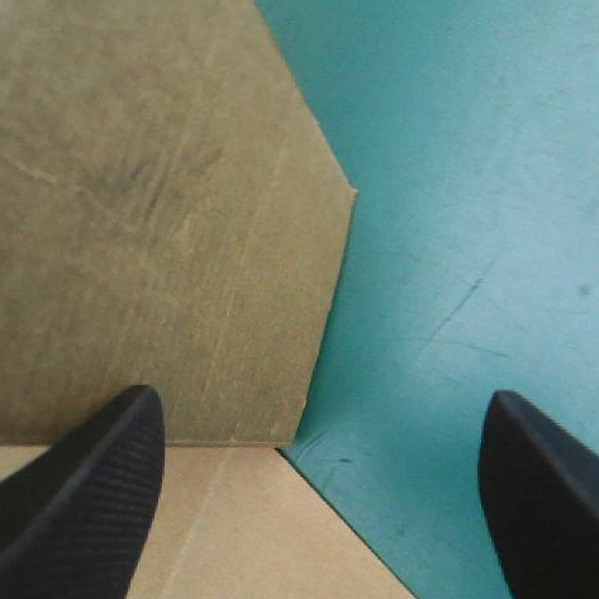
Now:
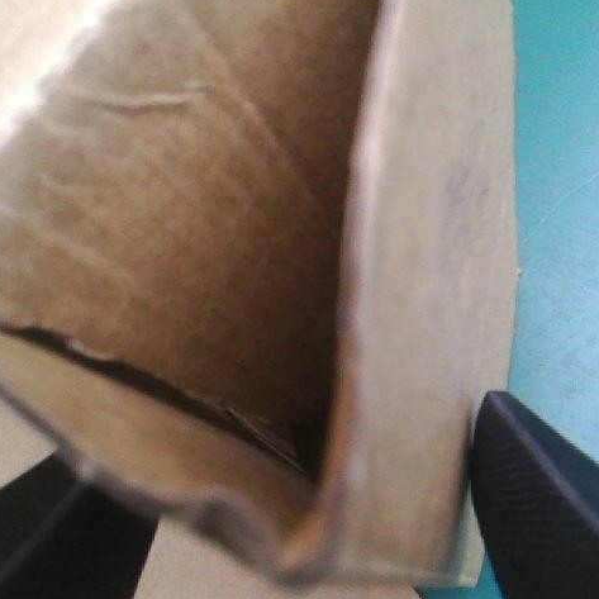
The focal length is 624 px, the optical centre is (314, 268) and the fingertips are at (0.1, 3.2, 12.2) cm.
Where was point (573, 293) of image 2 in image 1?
[399, 194]
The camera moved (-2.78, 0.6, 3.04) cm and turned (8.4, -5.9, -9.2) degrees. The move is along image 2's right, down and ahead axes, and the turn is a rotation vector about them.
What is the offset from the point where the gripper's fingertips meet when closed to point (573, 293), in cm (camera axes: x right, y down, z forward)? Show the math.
Same point in image 1: (399, 194)
Lens distortion: small
With the camera's turn undone = (399, 194) rotated by (-8.4, 5.9, 9.2) degrees = (468, 305)
Shift in x = 468 - 573 = -105 px
Pixels from centre = 468 - 314 = 154 px
Depth = (focal length * move right - pixels from centre * move ahead) / shift = (624 * (-2.78) - 154 * 3.04) / (-105) = (-1734.72 - 468.16) / (-105) = -2202.88 / (-105) = 21.0 cm
Right of the camera = (x - centre x) * depth / focal length = (573 - 314) * 21.0 / 624 = 8.7 cm
Down from the camera = (y - centre y) * depth / focal length = (293 - 268) * 21.0 / 624 = 0.8 cm
From the fingertips = (right, down, depth) - fingertips = (8.7, 0.8, 21.0) - (0.1, 3.2, 12.2) = (8.6, -2.4, 8.8) cm
If I closed now, would that point be between the fingertips? no
